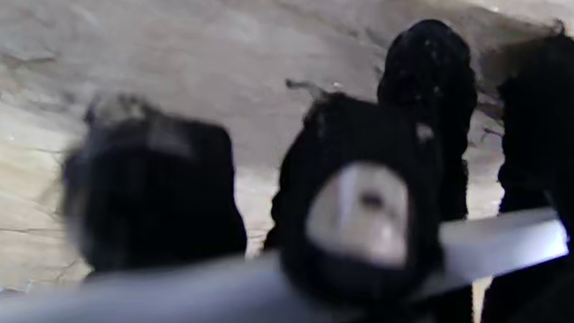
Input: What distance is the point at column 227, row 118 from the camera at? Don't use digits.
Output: Six inches
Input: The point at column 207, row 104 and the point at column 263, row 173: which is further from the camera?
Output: The point at column 263, row 173
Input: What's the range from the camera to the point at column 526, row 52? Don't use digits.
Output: Four inches
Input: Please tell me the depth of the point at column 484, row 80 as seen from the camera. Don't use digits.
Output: Four inches
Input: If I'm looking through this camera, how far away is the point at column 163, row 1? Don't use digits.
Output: Four inches
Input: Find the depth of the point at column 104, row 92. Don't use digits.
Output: Six inches
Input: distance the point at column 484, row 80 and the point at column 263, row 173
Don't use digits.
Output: Three inches
